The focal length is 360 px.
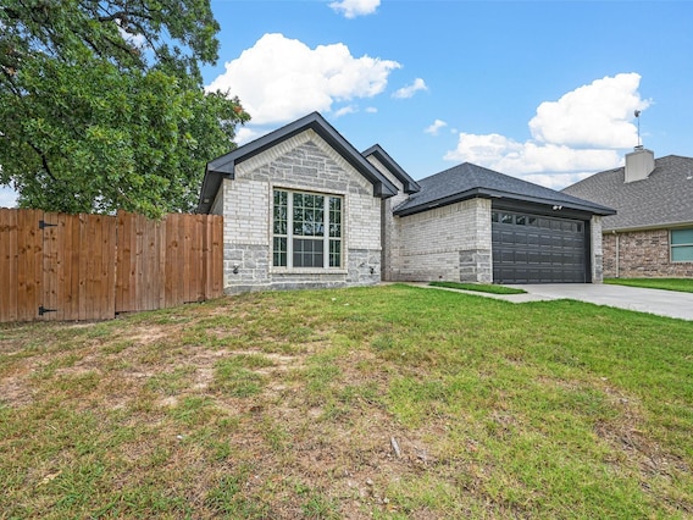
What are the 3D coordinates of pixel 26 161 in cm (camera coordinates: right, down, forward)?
(-656, -201, 697)

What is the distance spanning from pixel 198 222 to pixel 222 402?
576cm

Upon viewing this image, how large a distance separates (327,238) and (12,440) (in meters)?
7.84

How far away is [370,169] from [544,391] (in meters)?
7.75

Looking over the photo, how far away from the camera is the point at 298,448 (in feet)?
7.46

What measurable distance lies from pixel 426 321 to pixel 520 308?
8.37 feet

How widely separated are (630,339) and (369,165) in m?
7.04

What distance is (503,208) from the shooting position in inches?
473

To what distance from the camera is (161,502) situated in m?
1.77

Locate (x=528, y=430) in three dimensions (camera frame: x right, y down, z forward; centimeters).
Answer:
(131, 122, 262)

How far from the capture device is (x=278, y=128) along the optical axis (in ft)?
29.1

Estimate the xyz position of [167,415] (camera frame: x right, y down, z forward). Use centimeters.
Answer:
(-134, 116, 259)

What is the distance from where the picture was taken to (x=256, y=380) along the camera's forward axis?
3.27 m

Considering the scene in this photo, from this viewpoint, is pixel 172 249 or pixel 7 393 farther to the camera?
pixel 172 249

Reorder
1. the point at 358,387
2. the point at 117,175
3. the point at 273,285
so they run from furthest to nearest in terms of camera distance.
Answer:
the point at 273,285 > the point at 117,175 > the point at 358,387

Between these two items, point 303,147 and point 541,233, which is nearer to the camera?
point 303,147

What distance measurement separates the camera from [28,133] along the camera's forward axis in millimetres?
6041

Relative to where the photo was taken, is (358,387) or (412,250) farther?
(412,250)

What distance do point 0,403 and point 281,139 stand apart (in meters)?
7.63

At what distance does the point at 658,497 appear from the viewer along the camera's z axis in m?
2.08

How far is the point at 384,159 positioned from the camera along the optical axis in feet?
44.9

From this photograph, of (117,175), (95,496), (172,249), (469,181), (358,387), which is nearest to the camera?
(95,496)

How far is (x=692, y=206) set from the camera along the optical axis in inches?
648
